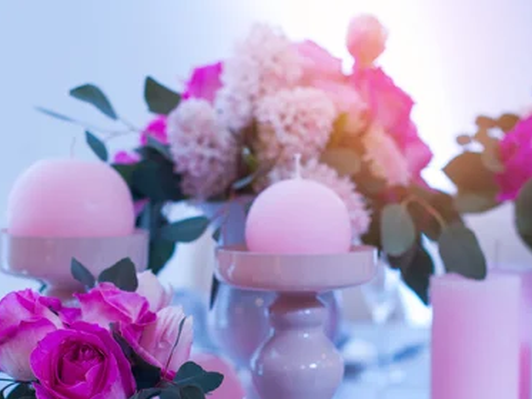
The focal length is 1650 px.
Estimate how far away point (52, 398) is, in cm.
117.4
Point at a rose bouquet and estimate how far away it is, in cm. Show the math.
Location: (291, 140)
Edge pixels: (43, 110), (449, 200)
Size in pixels = √((449 − 43)² + (200 − 110)²) = 416 px
True size ≈ 37.4 cm
Depth = focal length × true size / size in pixels = 1650 × 37.4 / 416 = 148.3 cm
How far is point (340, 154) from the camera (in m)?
1.462
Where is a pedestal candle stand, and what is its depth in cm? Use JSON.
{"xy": [298, 368], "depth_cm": 136.4}
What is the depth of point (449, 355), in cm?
146.7
